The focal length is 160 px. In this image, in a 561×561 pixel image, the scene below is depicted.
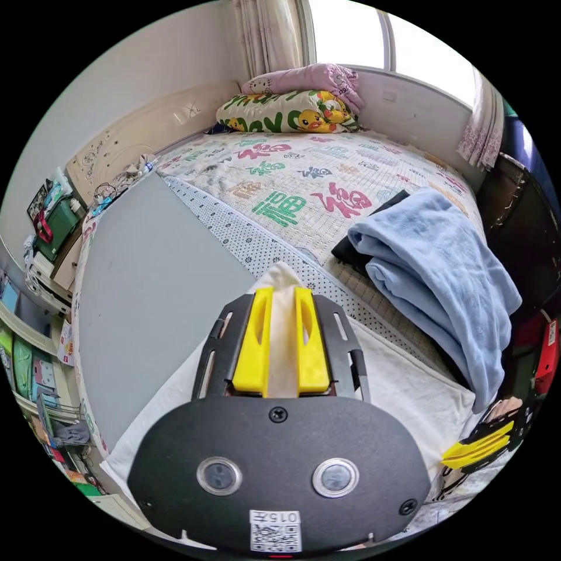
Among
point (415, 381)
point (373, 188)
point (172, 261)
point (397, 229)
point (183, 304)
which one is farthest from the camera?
point (373, 188)

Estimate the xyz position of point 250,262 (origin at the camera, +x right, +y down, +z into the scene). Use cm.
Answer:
(-6.1, -4.5, 30.4)

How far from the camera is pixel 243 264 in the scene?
0.30m

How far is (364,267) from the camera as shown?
0.27 m

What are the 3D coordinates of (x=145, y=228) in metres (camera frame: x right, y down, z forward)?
(-0.477, -0.199, 0.426)

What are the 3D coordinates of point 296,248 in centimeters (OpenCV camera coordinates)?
(2.7, -7.6, 32.1)

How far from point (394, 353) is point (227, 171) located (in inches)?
30.65

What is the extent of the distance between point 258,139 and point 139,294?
1.12 meters

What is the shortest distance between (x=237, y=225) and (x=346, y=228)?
250mm

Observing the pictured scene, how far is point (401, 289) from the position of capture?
0.21 metres

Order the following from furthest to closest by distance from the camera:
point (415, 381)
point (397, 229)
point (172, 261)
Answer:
point (172, 261) → point (397, 229) → point (415, 381)

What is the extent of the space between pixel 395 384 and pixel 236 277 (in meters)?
0.32

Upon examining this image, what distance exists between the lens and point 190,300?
0.895ft

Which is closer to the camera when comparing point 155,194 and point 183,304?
point 183,304

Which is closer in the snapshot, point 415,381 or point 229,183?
point 415,381

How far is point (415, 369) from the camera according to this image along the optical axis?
190 mm

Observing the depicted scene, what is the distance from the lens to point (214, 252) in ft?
1.06

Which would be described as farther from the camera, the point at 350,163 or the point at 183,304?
the point at 350,163

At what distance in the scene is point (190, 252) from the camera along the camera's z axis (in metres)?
0.33

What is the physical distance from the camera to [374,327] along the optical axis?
9.17 inches

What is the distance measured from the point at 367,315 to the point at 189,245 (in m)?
0.40

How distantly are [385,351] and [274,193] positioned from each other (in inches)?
18.21

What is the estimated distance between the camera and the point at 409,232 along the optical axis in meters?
0.23
